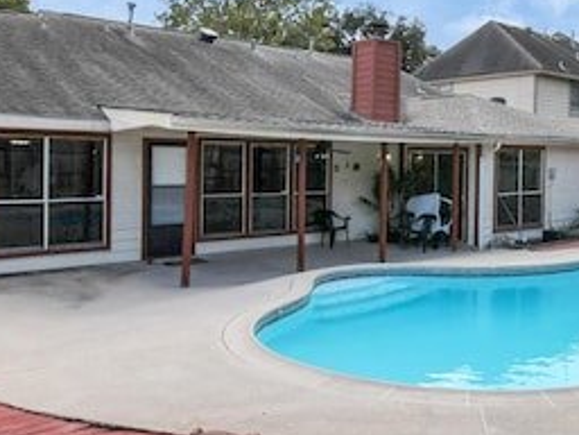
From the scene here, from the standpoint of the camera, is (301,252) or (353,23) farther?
(353,23)

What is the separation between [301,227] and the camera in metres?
11.8

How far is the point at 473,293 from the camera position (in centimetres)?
1161

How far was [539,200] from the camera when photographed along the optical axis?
665 inches

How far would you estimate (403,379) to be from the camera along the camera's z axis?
7.70 meters

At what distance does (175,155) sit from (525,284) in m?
6.36

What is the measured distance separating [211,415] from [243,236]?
8.72 meters

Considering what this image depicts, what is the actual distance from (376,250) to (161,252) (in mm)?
4007

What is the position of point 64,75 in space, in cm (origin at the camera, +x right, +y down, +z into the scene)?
(-366, -239, 1289)

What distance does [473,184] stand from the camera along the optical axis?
15138 mm

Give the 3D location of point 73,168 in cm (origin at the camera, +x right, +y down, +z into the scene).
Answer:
(-325, -79, 1205)

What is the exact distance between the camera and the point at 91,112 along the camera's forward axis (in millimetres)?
11830

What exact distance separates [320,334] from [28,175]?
5.19 m

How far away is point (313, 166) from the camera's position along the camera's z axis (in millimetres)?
14918

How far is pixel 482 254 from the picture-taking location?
13.9 m

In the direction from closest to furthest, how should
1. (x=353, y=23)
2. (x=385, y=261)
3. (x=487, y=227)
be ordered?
(x=385, y=261) < (x=487, y=227) < (x=353, y=23)

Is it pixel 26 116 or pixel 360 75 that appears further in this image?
pixel 360 75

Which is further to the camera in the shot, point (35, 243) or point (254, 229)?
point (254, 229)

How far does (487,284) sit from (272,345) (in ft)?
16.1

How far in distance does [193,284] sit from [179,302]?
116 cm

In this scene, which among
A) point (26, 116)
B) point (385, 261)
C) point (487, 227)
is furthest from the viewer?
point (487, 227)

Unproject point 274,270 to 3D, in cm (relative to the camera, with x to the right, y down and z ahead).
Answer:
(-17, 81, 1187)

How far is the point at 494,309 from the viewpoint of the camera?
35.2 feet
